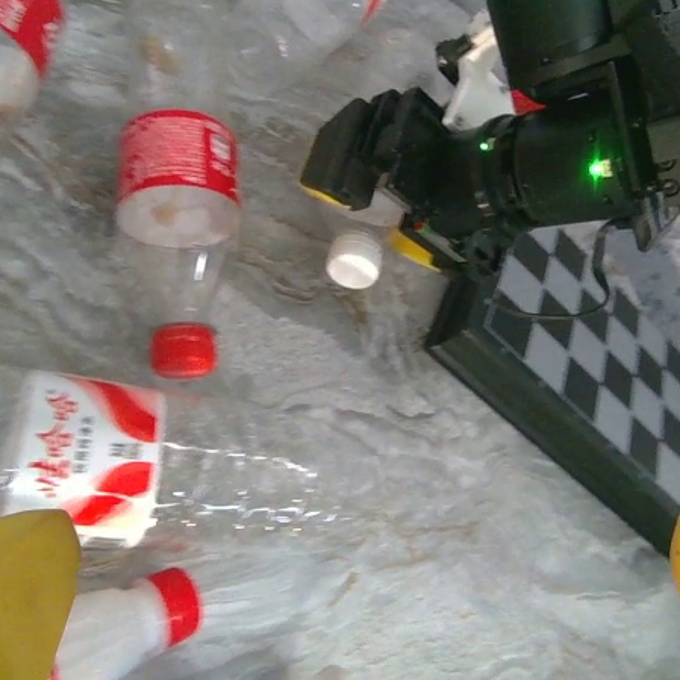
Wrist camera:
### If the white-and-red labelled bottle at (85, 455) and the white-capped bottle at (353, 261) were towed in a line straight toward the camera, would the white-and-red labelled bottle at (85, 455) be in front?
yes

### Suppose the picture is rotated 270 degrees clockwise. Is the white-and-red labelled bottle at (85, 455) then in the bottom or top half?
bottom

### Taking error as where the robot ended minus where it should be, in image x increasing rightward: if it should be at the white-and-red labelled bottle at (85, 455) but ended at the white-capped bottle at (353, 261), is the error negative or positive?
positive

